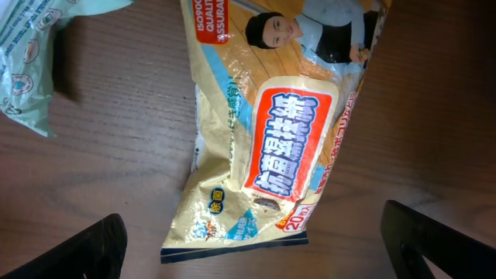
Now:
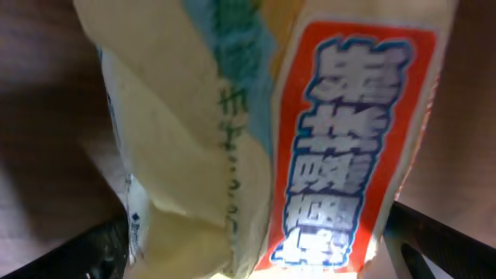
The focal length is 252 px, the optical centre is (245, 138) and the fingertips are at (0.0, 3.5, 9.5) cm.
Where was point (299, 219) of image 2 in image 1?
[269, 167]
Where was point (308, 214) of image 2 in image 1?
[273, 165]
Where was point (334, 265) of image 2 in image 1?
[283, 195]
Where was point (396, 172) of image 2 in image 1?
[315, 154]
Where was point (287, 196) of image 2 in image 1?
[262, 154]
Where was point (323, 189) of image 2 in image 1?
[280, 155]
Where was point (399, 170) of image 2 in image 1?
[316, 154]
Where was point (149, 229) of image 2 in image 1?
[202, 156]
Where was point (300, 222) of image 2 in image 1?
[269, 168]
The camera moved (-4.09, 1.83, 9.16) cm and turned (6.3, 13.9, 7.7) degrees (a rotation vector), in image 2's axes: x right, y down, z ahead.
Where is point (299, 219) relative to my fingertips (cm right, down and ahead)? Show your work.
Match in image 1: (269, 167)
Lens distortion: small
Corrected for the turn = (269, 167) rotated by (-6.3, -13.9, -7.7) degrees = (213, 196)
Parallax in x = 213 - 299 = -86 px
Pixels from centre = 213 - 245 = -32 px
Depth = (focal length * move right - pixels from centre * move ahead) / parallax = (252 * (-4.09) - (-32) * 9.16) / (-86) = (-1030.68 - (-293.12)) / (-86) = -737.56 / (-86) = 8.6 cm
Right of the camera = (x - centre x) * depth / focal length = (299 - 245) * 8.6 / 252 = 1.8 cm
Down from the camera = (y - centre y) * depth / focal length = (219 - 138) * 8.6 / 252 = 2.8 cm
Offset = (right, down, depth) - fingertips = (1.8, 2.8, 8.6) - (0.0, 3.5, 9.5) = (1.8, -0.7, -0.9) cm
Between the fingers? maybe
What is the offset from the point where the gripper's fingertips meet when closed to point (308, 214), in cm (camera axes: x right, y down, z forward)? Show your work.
Match in image 1: (273, 165)
Lens distortion: small
Corrected for the turn = (273, 165) rotated by (-6.3, -13.9, -7.7) degrees = (217, 194)
Parallax in x = 217 - 308 = -91 px
Pixels from centre = 217 - 245 = -28 px
Depth = (focal length * move right - pixels from centre * move ahead) / parallax = (252 * (-4.09) - (-28) * 9.16) / (-91) = (-1030.68 - (-256.48)) / (-91) = -774.2 / (-91) = 8.5 cm
Right of the camera = (x - centre x) * depth / focal length = (308 - 245) * 8.5 / 252 = 2.1 cm
Down from the camera = (y - centre y) * depth / focal length = (214 - 138) * 8.5 / 252 = 2.6 cm
Offset = (right, down, depth) - fingertips = (2.1, 2.6, 8.5) - (0.0, 3.5, 9.5) = (2.1, -0.9, -1.0) cm
Between the fingers? maybe
